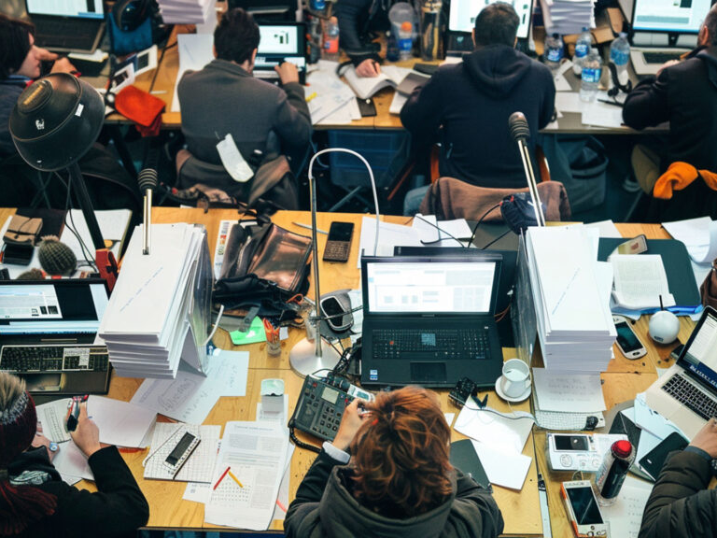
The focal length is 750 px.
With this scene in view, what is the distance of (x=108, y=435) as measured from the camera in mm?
2337

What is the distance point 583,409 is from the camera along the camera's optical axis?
2412mm

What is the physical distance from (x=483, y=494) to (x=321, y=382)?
69 cm

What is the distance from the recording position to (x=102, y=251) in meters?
2.49

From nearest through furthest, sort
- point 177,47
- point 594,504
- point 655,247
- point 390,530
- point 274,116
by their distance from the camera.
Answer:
point 390,530 → point 594,504 → point 655,247 → point 274,116 → point 177,47

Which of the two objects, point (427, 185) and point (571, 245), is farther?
point (427, 185)

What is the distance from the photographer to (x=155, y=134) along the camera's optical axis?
12.3 ft

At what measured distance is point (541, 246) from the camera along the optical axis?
7.71 ft

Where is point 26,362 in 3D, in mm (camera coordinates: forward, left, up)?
(2539, 1138, -322)

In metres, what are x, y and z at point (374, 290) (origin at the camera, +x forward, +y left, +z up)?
(2.53, -0.05, -0.07)

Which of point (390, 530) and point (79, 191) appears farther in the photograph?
point (79, 191)

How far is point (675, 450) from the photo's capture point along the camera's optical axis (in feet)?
7.63

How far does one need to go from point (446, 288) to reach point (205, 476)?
0.98 metres

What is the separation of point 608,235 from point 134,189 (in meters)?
2.13

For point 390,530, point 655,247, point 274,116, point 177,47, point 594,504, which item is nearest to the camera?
point 390,530

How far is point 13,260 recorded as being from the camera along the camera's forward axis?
113 inches

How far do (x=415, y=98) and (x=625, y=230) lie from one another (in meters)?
1.17

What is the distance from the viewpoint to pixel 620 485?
217 cm

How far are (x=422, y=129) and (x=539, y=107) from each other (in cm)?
58

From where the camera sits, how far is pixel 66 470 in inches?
89.6

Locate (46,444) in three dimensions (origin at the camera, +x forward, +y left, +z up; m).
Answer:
(2.28, 0.96, -0.54)

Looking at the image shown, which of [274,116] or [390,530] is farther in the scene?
[274,116]

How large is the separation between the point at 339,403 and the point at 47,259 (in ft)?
4.09
